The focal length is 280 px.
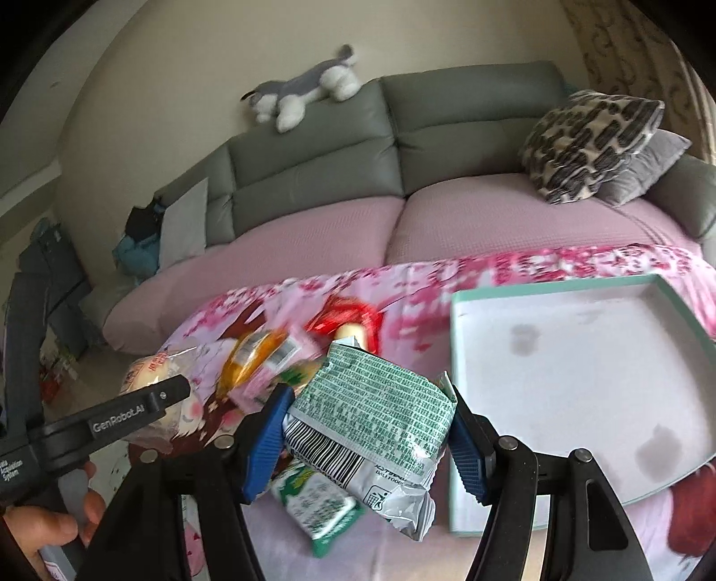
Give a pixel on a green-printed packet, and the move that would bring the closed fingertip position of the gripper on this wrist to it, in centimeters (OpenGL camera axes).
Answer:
(376,413), offset (0.3, 0.3, 3.8)

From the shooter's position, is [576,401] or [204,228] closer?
[576,401]

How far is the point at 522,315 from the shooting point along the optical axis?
0.840ft

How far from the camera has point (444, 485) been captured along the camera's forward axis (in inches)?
6.28

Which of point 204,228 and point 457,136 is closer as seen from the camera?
point 457,136

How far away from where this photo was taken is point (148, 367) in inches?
5.93

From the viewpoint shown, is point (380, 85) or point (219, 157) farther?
point (219, 157)

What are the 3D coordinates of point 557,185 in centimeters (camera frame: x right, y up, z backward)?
(40.2, 26.9, -41.7)

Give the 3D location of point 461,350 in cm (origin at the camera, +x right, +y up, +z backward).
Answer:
(9.2, -3.3, -24.7)

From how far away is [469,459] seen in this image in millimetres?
75

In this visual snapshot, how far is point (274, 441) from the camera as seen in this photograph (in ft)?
0.281

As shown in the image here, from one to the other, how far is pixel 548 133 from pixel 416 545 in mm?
761

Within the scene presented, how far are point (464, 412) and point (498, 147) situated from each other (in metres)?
0.948

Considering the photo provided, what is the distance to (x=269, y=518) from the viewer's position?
0.543 ft

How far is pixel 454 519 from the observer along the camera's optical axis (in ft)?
0.381

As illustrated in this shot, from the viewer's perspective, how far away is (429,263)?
1.347 feet

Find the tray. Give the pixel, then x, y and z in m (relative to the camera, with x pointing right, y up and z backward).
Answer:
[581,357], at (0.200, -0.038, -0.191)

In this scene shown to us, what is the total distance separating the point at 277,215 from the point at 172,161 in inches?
42.89

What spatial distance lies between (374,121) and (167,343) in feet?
3.285
